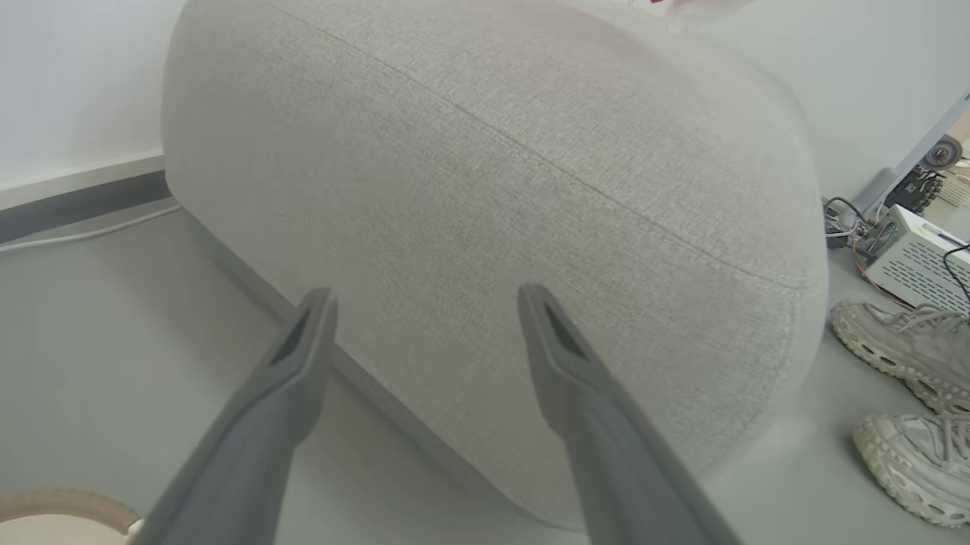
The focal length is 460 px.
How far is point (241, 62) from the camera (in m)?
0.348
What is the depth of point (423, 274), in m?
0.304
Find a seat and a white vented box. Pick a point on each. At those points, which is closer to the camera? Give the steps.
Seat: at (491, 190), depth ≈ 26.9 cm
White vented box: at (938, 268), depth ≈ 97.9 cm
Depths: 26.9 < 97.9
Answer: seat
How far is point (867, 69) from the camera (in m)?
1.148
